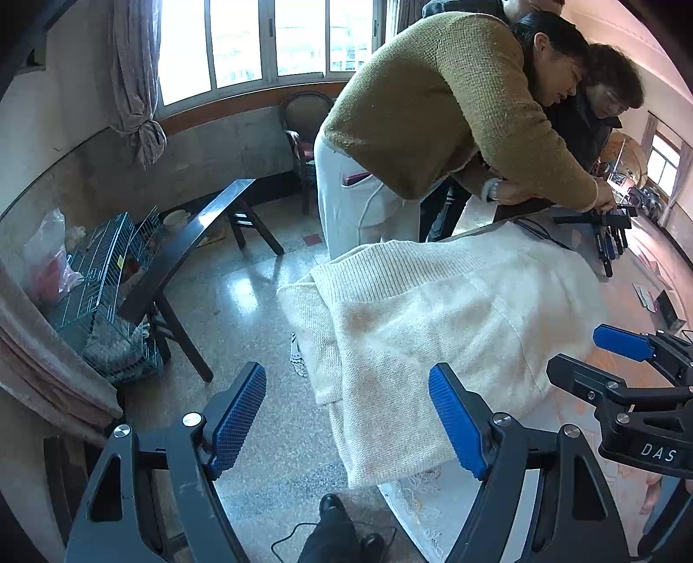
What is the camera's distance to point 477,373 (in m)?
0.225

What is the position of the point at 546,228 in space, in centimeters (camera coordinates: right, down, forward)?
(44.8, -14.5, 46.0)

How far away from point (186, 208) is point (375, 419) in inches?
86.40

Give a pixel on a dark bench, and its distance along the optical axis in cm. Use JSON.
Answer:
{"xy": [190, 242], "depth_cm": 95.8}

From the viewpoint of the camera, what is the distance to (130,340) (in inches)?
36.95

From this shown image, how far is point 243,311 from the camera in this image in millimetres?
1321

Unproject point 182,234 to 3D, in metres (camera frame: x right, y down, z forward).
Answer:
(-0.722, -0.260, 1.001)

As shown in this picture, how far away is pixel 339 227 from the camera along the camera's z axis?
0.717m

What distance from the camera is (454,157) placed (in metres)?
0.525

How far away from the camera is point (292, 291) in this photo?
0.310 metres

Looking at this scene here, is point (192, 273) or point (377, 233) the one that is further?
point (192, 273)

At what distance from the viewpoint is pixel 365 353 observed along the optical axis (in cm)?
24.0

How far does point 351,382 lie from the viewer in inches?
8.87

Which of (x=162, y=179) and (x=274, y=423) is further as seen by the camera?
(x=162, y=179)

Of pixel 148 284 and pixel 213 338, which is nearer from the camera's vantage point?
pixel 148 284

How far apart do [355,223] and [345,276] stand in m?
0.410

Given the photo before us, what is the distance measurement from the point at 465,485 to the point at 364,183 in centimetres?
60.4

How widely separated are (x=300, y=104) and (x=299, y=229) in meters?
0.938

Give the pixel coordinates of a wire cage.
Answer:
(103,277)
